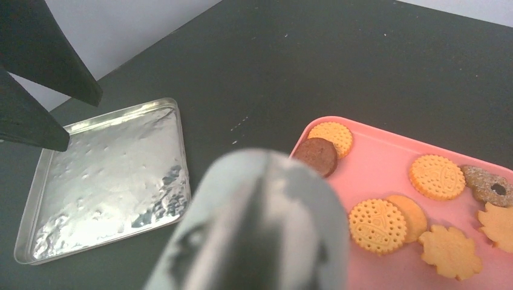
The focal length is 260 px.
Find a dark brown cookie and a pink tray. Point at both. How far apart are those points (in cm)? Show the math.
Dark brown cookie: at (316, 151), depth ≈ 26.6 cm
Pink tray: at (369, 176), depth ≈ 26.8 cm
Difference in the image plane ≈ 6.1 cm
Depth difference = 26.8 - 26.6 = 0.2 cm
Straight-line distance = sqrt(difference in the image plane^2 + depth difference^2) = sqrt(6.1^2 + 0.2^2) = 6.1 cm
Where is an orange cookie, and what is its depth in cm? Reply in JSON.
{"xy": [437, 177], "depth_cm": 24.7}
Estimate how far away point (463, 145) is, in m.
0.276
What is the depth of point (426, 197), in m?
0.247
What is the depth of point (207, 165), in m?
0.305
